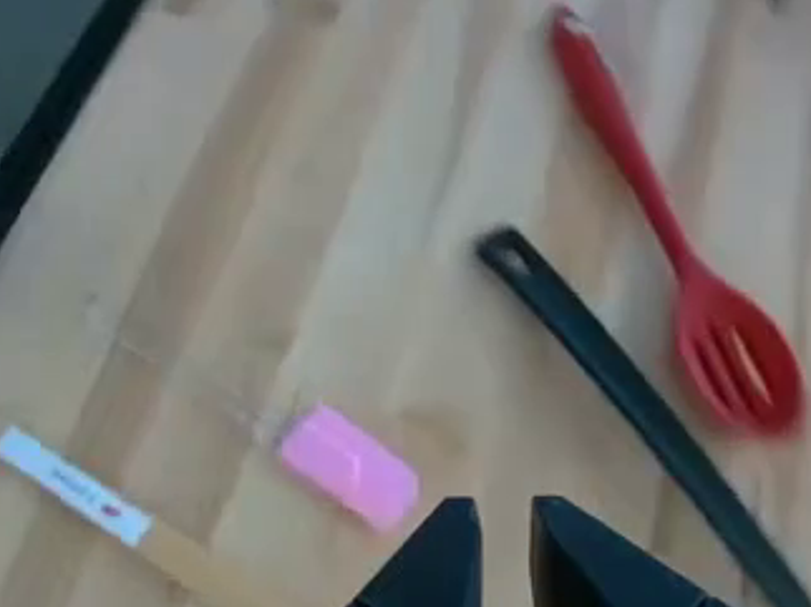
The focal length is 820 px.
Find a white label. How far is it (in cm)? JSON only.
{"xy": [54, 472], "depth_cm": 32.7}
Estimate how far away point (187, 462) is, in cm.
34.1
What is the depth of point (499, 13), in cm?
46.3
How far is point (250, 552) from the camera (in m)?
0.33
